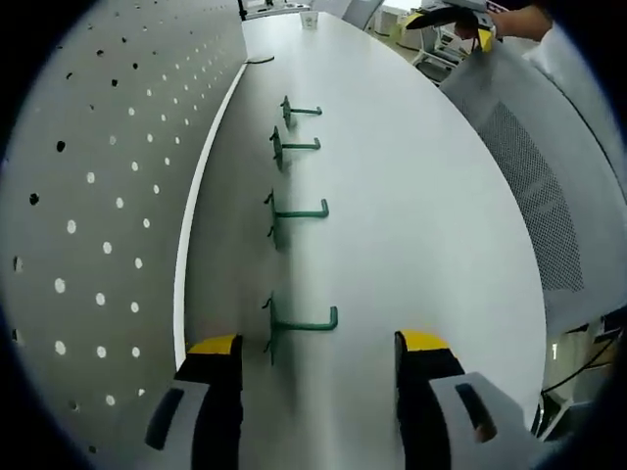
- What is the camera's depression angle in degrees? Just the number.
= 67
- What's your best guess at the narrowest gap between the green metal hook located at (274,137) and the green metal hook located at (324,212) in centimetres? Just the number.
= 3.0
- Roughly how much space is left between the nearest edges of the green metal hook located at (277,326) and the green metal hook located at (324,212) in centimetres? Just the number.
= 3.3
